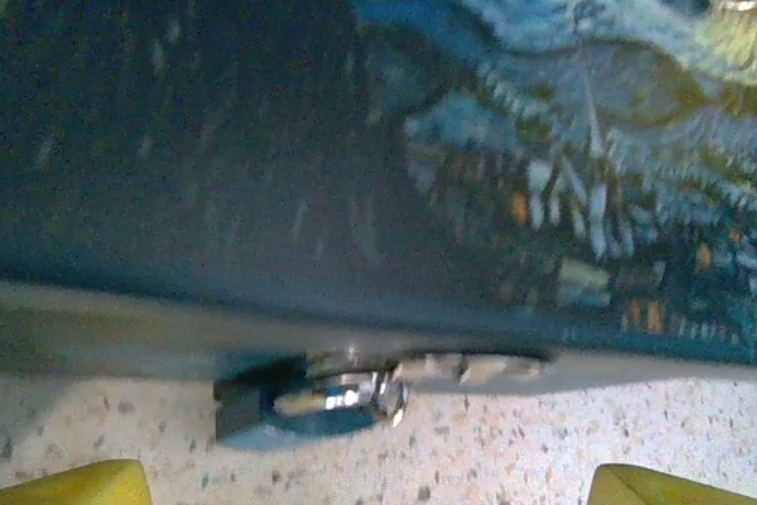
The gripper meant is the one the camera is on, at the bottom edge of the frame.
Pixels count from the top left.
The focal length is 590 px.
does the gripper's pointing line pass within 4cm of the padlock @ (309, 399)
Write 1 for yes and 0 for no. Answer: 1
